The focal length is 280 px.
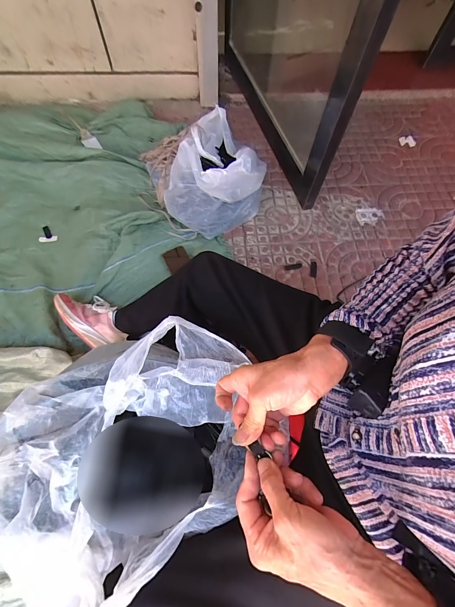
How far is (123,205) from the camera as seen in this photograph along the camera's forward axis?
0.946 meters

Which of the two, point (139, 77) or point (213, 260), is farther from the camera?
point (139, 77)

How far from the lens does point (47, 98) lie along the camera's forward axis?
3.785ft

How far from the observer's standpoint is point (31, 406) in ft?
1.162

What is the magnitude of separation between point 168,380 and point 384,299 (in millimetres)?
307

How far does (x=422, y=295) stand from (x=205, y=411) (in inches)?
12.52

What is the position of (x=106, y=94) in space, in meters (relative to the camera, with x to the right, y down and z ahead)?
(-0.513, -0.888, 1.175)

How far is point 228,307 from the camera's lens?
521 millimetres

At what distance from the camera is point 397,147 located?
49.49 inches

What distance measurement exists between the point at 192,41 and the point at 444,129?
1.241 m

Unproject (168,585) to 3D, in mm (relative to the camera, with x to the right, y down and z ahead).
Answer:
(-58, 277, 272)

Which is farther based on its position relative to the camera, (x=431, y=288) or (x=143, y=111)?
(x=143, y=111)

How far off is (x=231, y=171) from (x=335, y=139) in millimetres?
299

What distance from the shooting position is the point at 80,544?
0.297 meters

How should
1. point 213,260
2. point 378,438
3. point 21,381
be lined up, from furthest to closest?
point 21,381 → point 213,260 → point 378,438

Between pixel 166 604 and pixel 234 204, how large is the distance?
89.5 centimetres

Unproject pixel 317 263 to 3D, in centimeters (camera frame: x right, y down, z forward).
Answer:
(30.3, -13.6, 93.2)

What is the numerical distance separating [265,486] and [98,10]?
4.567 feet

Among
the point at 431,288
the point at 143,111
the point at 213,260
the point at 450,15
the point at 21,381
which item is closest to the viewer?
the point at 431,288

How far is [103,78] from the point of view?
43.25 inches

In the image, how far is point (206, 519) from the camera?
0.324 m

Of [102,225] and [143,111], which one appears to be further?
[143,111]

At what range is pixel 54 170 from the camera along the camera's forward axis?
971 mm
